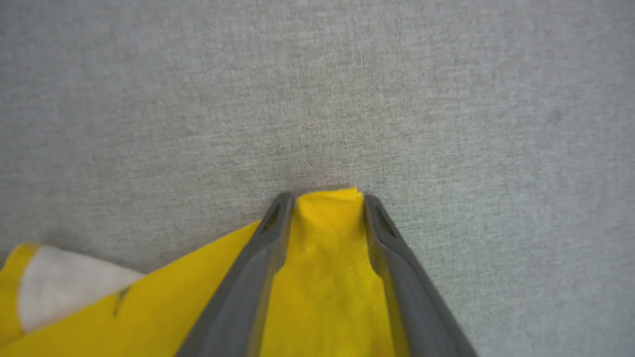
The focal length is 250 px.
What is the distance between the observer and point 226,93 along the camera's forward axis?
0.313ft

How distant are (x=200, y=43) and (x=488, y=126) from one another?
12.2cm

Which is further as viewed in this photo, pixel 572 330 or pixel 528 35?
pixel 572 330

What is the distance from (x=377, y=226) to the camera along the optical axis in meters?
0.09

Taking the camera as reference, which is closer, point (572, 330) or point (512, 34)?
point (512, 34)

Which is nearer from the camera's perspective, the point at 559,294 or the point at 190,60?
the point at 190,60

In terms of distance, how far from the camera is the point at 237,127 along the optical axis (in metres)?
0.10

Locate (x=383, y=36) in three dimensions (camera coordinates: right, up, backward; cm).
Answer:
(2.6, 5.6, -9.7)

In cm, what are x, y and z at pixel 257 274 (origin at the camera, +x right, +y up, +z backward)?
(-1.8, -2.9, -7.2)

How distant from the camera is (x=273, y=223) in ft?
0.30

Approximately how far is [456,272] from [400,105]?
0.08 metres

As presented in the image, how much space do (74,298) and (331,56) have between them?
0.14 meters

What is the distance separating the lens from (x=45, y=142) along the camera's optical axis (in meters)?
0.09

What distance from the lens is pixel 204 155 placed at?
97 mm

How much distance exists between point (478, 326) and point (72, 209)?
7.42 inches

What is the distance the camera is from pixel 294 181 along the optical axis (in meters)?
0.10

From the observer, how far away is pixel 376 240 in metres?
0.08

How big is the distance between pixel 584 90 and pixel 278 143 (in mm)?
135

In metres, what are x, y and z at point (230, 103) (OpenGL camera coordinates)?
(-0.035, 0.029, -0.096)

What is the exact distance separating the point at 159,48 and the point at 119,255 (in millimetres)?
86

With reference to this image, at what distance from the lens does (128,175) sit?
97mm
